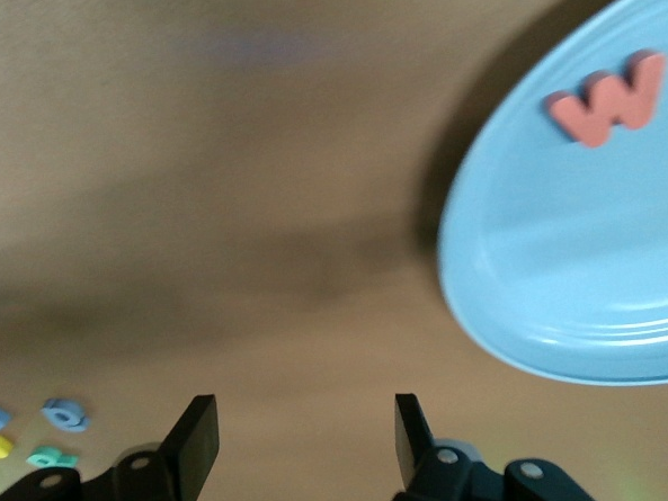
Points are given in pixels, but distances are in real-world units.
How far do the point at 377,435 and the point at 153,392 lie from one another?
0.536 ft

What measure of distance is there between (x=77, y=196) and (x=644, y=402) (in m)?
0.347

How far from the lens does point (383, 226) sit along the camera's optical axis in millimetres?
201

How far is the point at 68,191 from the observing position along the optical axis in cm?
20.0

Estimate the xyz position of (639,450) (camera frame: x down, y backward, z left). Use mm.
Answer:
(145, -310, -220)

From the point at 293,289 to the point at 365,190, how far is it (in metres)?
0.072

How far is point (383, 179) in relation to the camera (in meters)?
0.185

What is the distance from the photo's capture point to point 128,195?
19.9 centimetres

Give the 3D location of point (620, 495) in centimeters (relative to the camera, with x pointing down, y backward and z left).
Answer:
(20.4, -35.7, -23.7)

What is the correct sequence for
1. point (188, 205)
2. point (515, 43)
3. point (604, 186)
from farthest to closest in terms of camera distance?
point (188, 205) → point (604, 186) → point (515, 43)

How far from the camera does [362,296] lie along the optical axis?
0.231m

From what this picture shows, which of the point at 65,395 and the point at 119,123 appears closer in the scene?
the point at 119,123

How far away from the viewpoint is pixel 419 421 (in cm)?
13.1

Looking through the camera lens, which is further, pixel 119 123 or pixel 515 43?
pixel 119 123

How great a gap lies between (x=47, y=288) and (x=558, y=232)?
0.266 m

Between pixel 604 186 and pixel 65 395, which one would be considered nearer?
pixel 604 186

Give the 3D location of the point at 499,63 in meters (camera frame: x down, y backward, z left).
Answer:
(-0.066, -0.153, -0.058)

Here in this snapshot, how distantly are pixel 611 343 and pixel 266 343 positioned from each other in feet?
0.617

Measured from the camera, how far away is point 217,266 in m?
0.224

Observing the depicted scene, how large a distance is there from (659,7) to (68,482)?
212mm

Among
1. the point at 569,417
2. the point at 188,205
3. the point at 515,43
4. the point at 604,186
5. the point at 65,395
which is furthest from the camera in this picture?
the point at 65,395

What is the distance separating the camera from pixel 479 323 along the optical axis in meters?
0.205

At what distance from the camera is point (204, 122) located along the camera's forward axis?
175 millimetres
